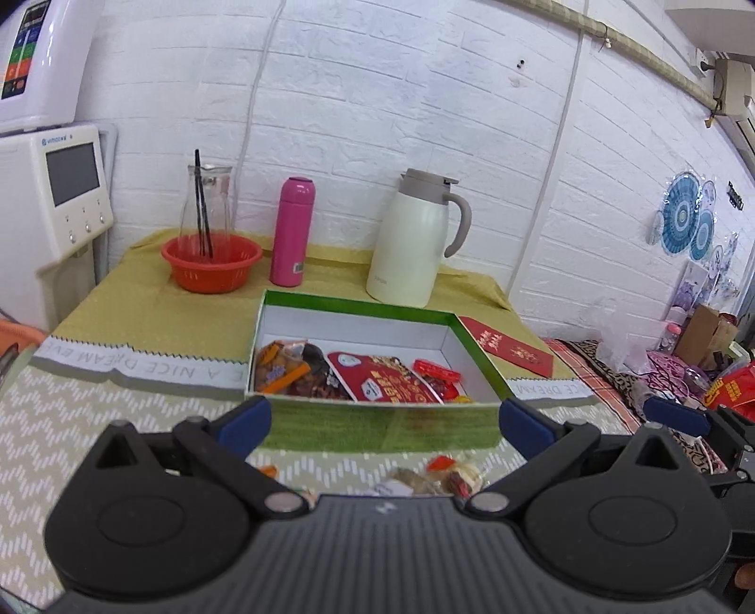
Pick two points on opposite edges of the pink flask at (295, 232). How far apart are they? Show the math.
Actual size: about 6.4 cm
Opposite edges: (274, 229), (309, 234)
Apparent size = sqrt((309 - 274)^2 + (234 - 229)^2) = 35 px
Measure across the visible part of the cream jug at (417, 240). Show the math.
Actual size: about 14.8 cm
Opposite edges: (380, 225), (453, 255)
Apparent size = sqrt((453 - 380)^2 + (255 - 225)^2) = 79 px
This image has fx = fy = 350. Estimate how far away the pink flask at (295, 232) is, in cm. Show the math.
Depth = focal length * actual size / apparent size = 350 * 6.4 / 35 = 64.0 cm
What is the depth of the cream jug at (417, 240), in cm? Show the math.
Depth = focal length * actual size / apparent size = 350 * 14.8 / 79 = 65.6 cm
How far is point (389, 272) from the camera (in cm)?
65.9
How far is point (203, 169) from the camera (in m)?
0.450
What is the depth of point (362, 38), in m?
0.523
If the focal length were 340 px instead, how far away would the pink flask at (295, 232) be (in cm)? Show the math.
Depth = focal length * actual size / apparent size = 340 * 6.4 / 35 = 62.2 cm
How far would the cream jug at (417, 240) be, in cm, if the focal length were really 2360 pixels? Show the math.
Depth = focal length * actual size / apparent size = 2360 * 14.8 / 79 = 442.1 cm
